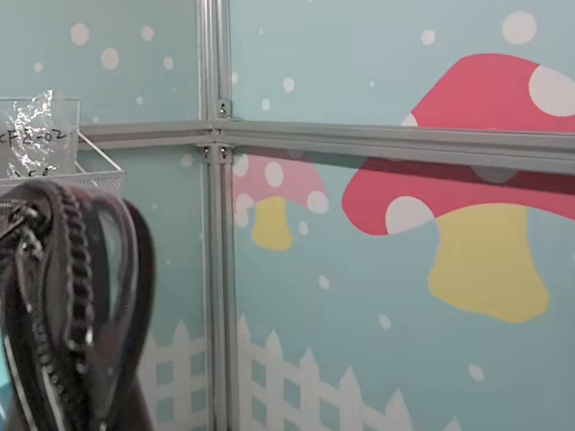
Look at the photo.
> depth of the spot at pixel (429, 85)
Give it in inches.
27.1 in
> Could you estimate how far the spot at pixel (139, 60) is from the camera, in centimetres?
80.5 cm
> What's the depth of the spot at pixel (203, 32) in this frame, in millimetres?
866 mm
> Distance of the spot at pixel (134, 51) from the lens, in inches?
31.4 in
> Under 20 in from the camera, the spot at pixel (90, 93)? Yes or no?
No
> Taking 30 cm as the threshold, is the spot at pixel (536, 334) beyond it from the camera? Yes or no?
Yes
